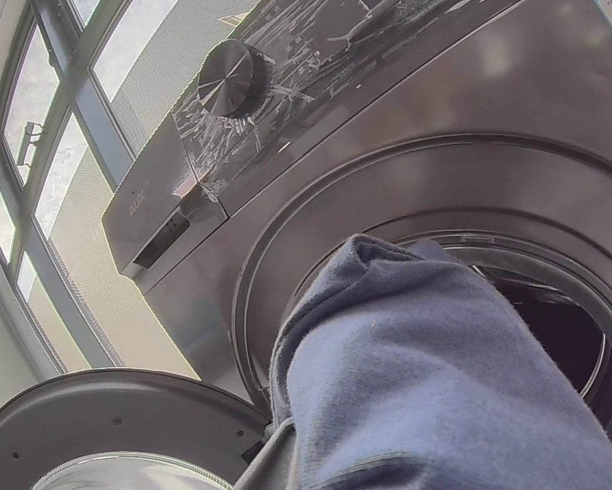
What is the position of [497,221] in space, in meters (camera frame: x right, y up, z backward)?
(0.128, 0.016, -0.198)

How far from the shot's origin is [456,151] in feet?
0.625

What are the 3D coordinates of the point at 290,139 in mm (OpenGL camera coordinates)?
(-11, 77, -230)

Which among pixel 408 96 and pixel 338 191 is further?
pixel 338 191

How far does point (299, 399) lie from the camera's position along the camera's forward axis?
7.9 cm

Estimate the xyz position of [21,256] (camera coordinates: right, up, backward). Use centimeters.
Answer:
(-260.5, -10.1, -242.8)

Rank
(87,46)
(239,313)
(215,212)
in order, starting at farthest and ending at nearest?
(87,46) > (239,313) > (215,212)

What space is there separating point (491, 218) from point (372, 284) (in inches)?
6.10

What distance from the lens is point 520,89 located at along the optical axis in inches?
6.20

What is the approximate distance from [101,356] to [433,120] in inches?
108.76

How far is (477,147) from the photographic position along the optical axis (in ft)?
0.602

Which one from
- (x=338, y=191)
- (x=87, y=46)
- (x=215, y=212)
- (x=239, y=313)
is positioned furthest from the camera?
(x=87, y=46)

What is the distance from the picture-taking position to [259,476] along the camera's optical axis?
0.065m

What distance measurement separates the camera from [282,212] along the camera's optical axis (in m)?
0.262

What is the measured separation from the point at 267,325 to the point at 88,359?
8.471 feet

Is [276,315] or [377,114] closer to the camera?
[377,114]

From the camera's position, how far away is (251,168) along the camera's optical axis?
253mm

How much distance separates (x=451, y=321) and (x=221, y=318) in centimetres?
29.9

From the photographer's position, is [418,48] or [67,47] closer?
[418,48]

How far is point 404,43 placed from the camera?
17.4 cm

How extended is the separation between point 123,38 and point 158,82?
1.172 ft

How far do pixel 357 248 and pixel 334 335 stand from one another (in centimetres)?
2.9

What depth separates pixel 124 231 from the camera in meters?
0.358
